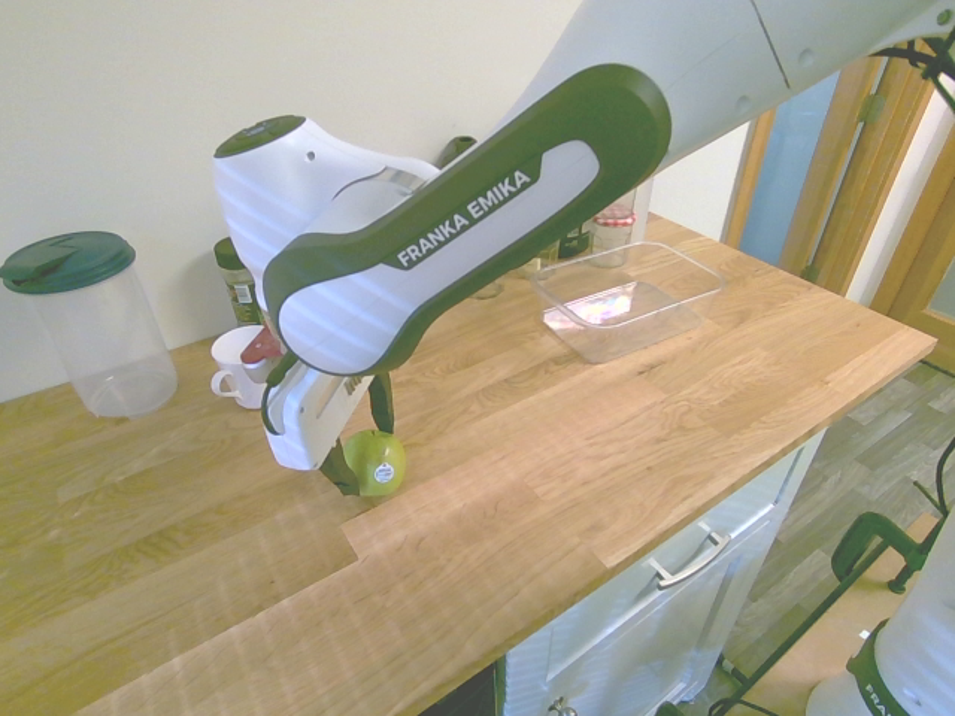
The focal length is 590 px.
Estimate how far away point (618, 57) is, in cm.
26.4
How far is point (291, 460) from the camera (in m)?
0.488
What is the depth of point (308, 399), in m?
0.474
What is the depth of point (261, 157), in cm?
38.6
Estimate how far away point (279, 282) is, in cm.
34.0
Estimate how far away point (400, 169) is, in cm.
41.1
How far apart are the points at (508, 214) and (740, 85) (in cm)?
12.3
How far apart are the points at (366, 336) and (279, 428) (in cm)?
17.4
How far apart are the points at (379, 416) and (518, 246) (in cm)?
38.9
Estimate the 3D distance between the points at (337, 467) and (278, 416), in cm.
11.6
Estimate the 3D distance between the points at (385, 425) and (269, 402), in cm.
21.7
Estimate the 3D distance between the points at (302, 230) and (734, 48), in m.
0.290
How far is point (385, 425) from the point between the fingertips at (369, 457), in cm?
4.1
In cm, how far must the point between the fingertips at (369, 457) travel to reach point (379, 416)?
4.6
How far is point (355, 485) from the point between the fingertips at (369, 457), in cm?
5.1
